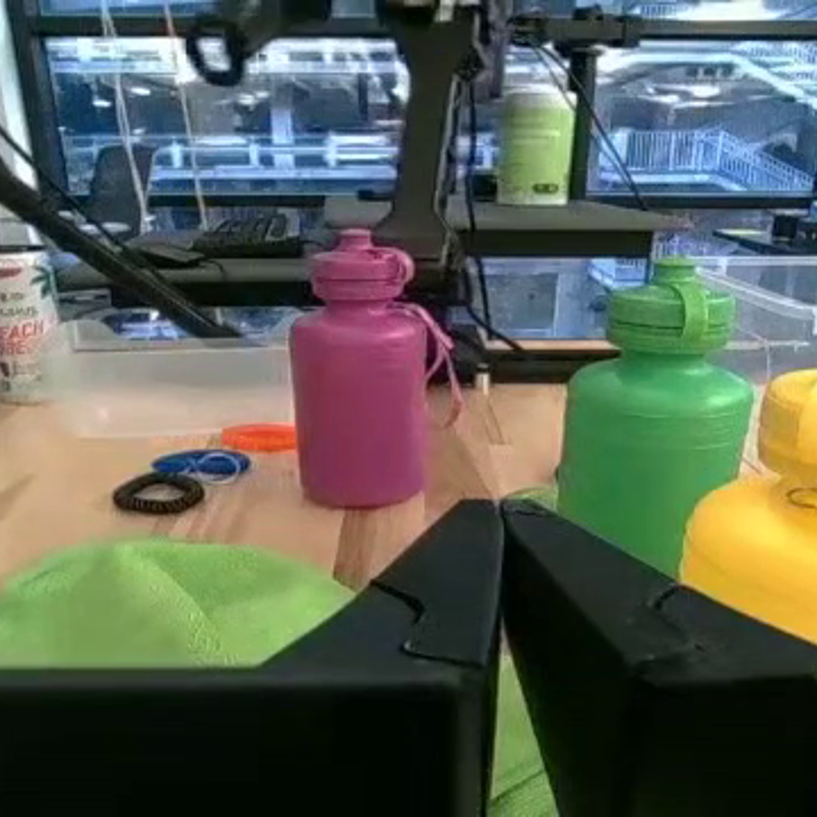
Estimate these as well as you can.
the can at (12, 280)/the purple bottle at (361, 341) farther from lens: can
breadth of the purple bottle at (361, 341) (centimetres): 7.9
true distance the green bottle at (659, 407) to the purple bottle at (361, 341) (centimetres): 17.8
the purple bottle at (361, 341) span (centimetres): 16.6
